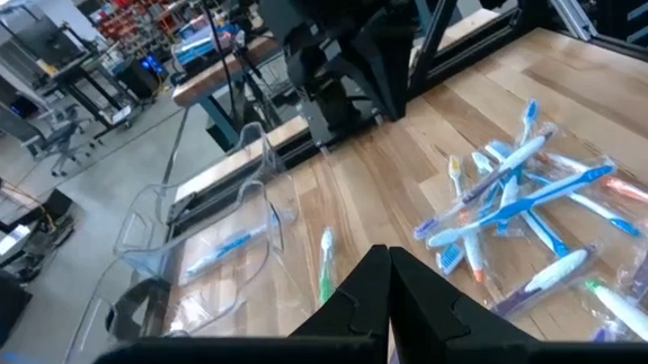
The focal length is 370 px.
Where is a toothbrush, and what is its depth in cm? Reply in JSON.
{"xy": [577, 180], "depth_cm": 34.8}
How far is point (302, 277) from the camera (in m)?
0.46
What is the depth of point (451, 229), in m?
0.38
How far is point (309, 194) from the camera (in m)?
0.57
